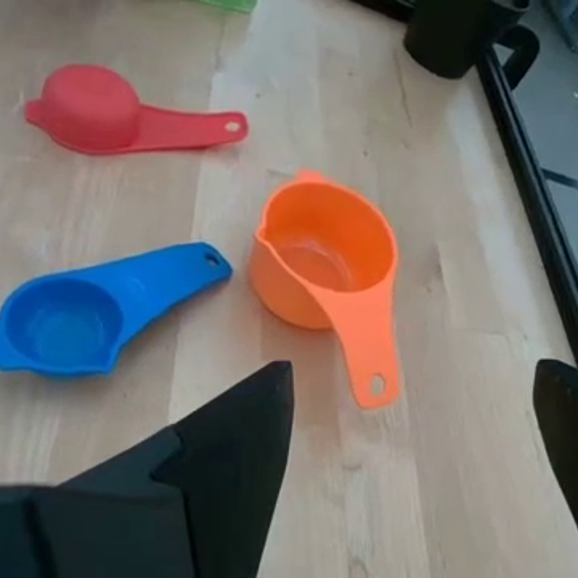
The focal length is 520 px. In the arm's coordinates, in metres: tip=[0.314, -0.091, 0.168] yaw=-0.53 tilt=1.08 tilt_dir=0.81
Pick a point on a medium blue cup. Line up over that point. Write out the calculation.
Medium blue cup: pixel (76, 312)
Going straight down, the gripper lands at: (228, 556)
Gap right in the picture ≈ -0.097 m
Gap up in the picture ≈ 0.101 m
Picture right, in the arm's axes = (cos(yaw), sin(yaw)) = (cos(-0.53), sin(-0.53)) = (0.863, -0.506)
Picture up, in the arm's axes = (-sin(yaw), cos(yaw)) = (0.506, 0.863)
Move = gap right × picture right + gap up × picture up = -0.097 × (0.863, -0.506) + 0.101 × (0.506, 0.863) = (-0.033, 0.136) m
Target = tip + move = (0.314, -0.091) + (-0.033, 0.136) = (0.281, 0.045) m
Distance to move = √((-0.033)² + 0.136²) = 0.140 m
Lined up before moving (within 0.02 m)? 0.140 ≥ 0.02, so no
